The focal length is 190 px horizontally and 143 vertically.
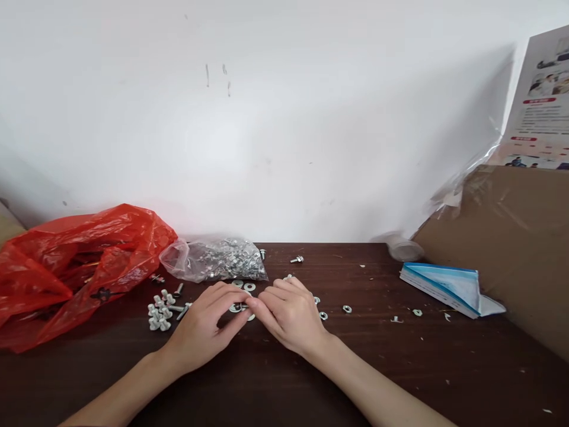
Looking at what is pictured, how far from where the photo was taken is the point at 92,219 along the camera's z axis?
278 millimetres

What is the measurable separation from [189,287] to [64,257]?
9.03 inches

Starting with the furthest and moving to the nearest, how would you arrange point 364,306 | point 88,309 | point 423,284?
1. point 423,284
2. point 364,306
3. point 88,309

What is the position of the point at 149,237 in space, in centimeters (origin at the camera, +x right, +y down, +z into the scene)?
(-22.5, 5.4, 28.8)

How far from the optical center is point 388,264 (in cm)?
47.8

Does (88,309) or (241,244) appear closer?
(88,309)

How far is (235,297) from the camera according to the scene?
0.22 m

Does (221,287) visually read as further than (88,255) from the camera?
No

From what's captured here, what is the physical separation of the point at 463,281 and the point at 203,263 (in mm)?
475

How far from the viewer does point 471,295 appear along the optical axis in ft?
1.22

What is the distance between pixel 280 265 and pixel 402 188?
34.7 centimetres

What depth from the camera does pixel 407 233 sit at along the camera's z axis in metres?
0.57

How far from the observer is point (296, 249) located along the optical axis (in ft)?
1.57

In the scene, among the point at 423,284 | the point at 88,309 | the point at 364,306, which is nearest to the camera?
the point at 88,309

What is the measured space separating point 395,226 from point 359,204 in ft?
0.49

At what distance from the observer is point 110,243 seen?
397mm

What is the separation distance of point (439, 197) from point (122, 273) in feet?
2.17

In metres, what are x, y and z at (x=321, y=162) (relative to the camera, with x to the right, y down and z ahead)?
(0.065, -0.127, 0.378)

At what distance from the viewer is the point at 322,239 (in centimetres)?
50.8

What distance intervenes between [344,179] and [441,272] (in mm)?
286

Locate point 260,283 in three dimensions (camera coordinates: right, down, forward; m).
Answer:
(-0.048, 0.179, 0.362)

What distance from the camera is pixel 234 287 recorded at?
242 mm
